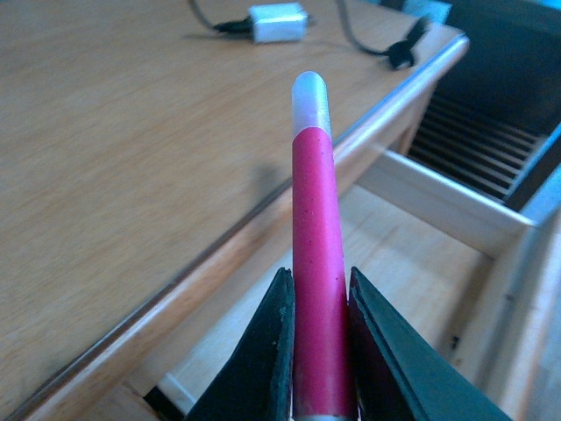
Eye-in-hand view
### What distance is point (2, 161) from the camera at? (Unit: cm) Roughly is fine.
21 cm

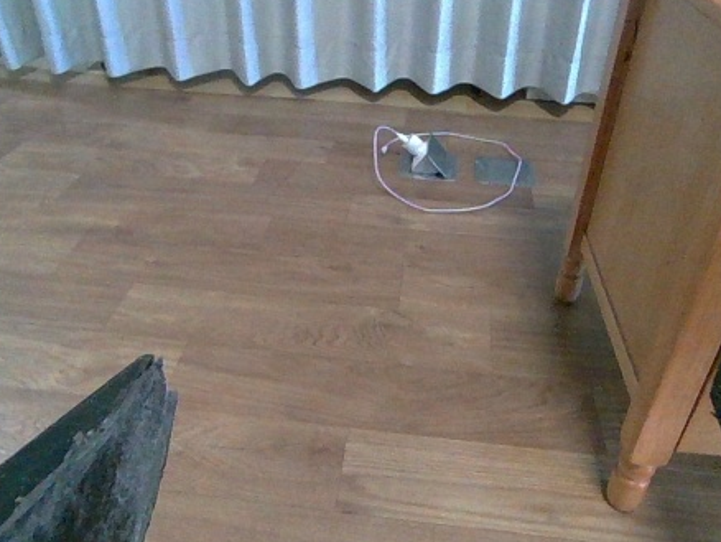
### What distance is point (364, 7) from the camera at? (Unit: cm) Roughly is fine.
157 cm

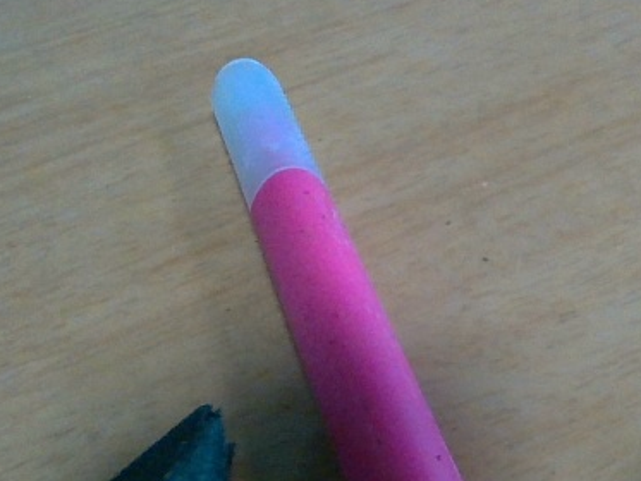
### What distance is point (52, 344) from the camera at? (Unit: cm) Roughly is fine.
13 cm

